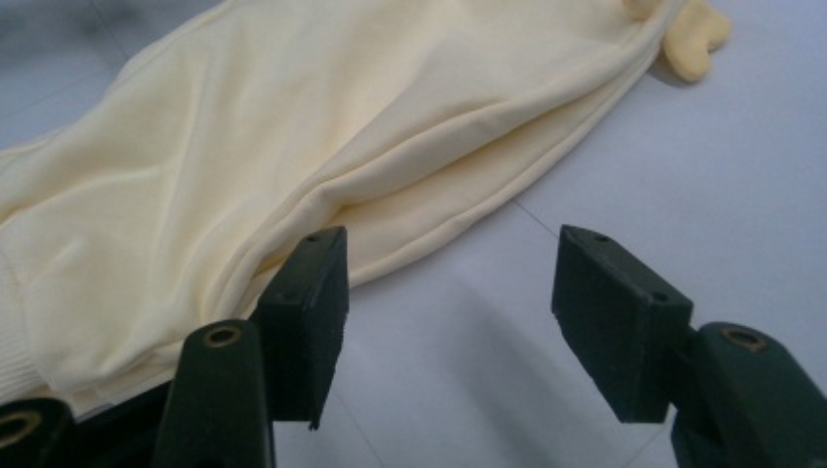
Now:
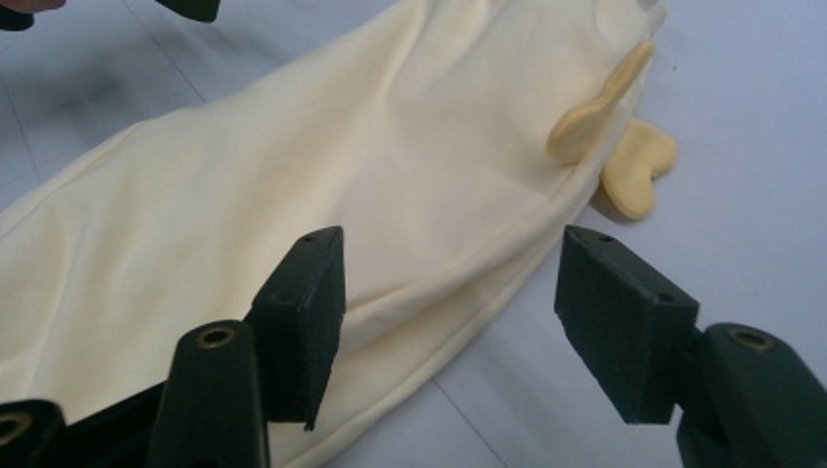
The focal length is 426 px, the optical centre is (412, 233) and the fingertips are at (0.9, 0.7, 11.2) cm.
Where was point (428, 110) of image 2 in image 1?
out of view
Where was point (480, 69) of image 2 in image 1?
out of view
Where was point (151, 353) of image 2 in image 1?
[270, 171]
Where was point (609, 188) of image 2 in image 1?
[669, 52]
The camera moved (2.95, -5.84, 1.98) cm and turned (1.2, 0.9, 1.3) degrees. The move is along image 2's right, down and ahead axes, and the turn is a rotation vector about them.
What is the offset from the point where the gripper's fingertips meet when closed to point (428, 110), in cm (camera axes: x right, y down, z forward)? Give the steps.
Match in image 1: out of view, so can't triangulate
Depth by eye ≈ 18.7 cm
Right of the camera = (x - centre x) * depth / focal length = (428 - 412) * 18.7 / 426 = 0.7 cm
Down from the camera = (y - centre y) * depth / focal length = (110 - 233) * 18.7 / 426 = -5.4 cm
From the fingertips = (right, down, depth) - fingertips = (0.7, -5.4, 18.7) - (0.9, 0.7, 11.2) = (-0.2, -6.1, 7.5) cm
Is that point where the fingertips would close? no
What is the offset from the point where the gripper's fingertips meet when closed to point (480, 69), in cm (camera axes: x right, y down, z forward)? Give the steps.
Match in image 1: out of view, so can't triangulate
Depth by eye ≈ 17.8 cm
Right of the camera = (x - centre x) * depth / focal length = (480 - 412) * 17.8 / 426 = 2.8 cm
Down from the camera = (y - centre y) * depth / focal length = (69 - 233) * 17.8 / 426 = -6.9 cm
From the fingertips = (right, down, depth) - fingertips = (2.8, -6.9, 17.8) - (0.9, 0.7, 11.2) = (1.9, -7.6, 6.6) cm
Is that point where the fingertips would close? no
